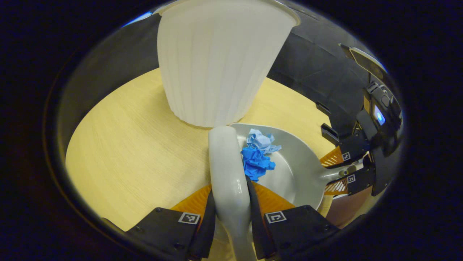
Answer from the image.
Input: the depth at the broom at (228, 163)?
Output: 11.4 centimetres
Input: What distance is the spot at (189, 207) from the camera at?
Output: 7.4 centimetres
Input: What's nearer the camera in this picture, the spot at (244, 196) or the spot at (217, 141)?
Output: the spot at (244, 196)
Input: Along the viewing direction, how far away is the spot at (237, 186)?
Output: 9.8 centimetres
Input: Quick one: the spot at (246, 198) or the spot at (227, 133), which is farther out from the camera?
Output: the spot at (227, 133)
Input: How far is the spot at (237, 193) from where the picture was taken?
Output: 9.3 centimetres
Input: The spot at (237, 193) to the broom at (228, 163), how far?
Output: 3.7 centimetres
